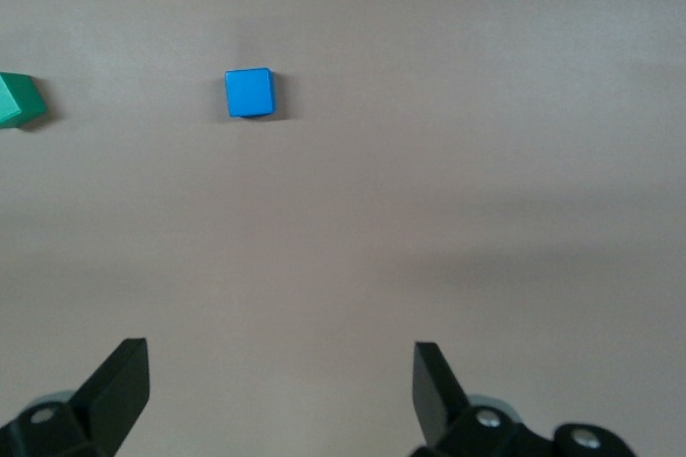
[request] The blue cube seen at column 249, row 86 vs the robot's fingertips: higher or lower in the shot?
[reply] higher
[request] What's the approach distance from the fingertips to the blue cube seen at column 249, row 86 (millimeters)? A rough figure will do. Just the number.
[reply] 344
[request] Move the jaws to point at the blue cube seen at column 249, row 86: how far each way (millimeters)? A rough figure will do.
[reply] left by 58 / up by 131
